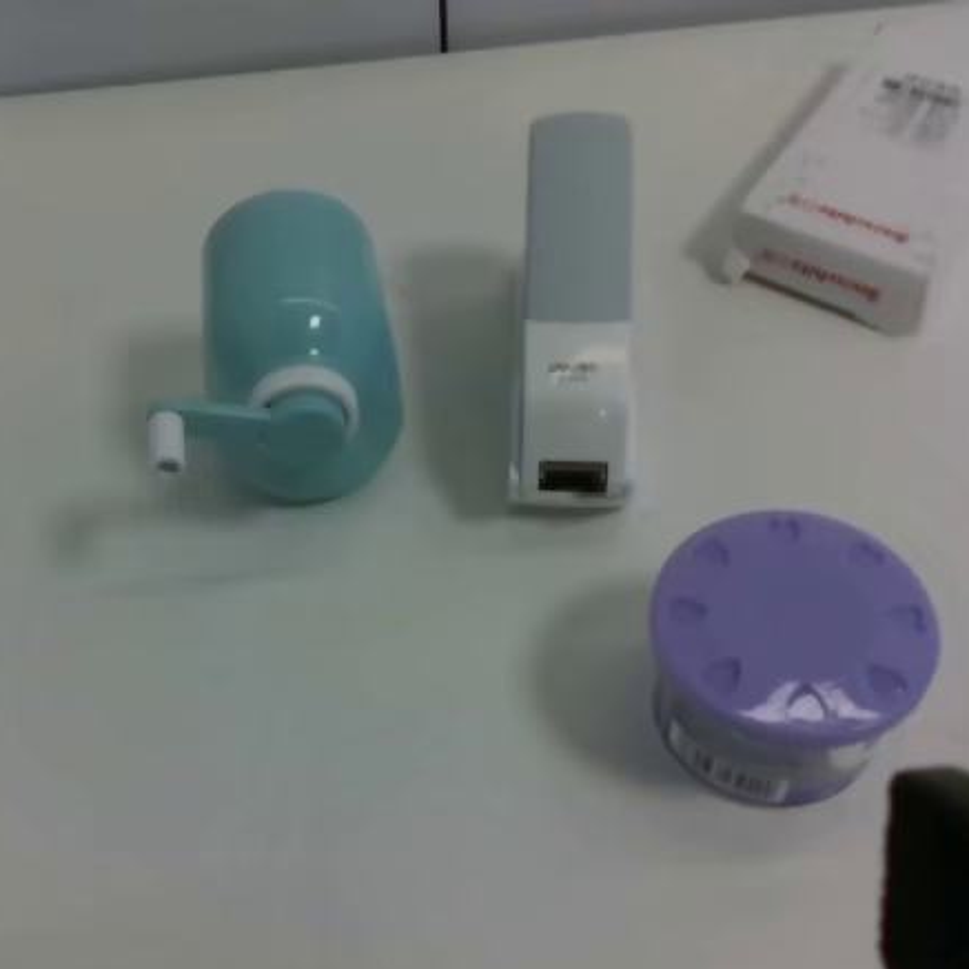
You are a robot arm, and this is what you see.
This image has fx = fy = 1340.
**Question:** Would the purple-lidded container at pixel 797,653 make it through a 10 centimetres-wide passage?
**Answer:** Yep.

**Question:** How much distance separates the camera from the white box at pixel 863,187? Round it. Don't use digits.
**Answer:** Fifty-two centimetres.

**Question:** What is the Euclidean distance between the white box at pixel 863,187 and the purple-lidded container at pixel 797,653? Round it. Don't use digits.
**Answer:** Twenty-four centimetres.

